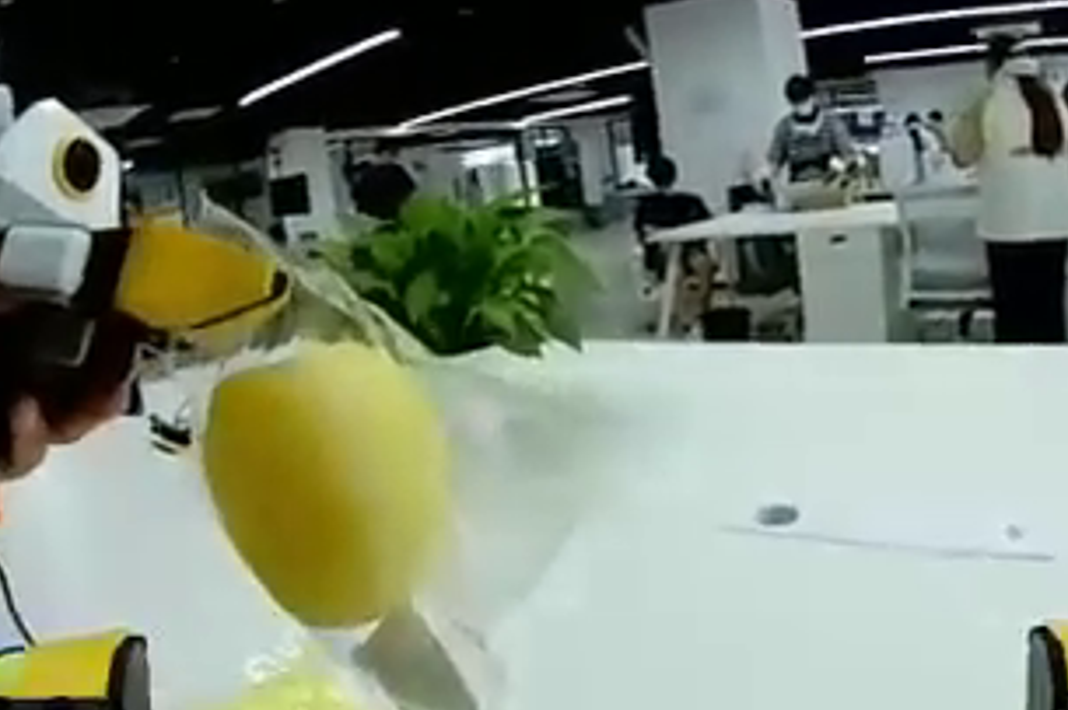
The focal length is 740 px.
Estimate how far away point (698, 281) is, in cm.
420.5
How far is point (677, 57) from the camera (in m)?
5.468
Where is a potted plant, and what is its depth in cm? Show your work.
Position in the image: (481, 278)
Edge pixels: (462, 204), (462, 351)
Size in pixels = 351 - 204 = 147 px
Physical size ≈ 17.4 cm
Depth = focal length × physical size / size in pixels = 740 × 17.4 / 147 = 87.6 cm
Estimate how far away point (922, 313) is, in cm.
302.0
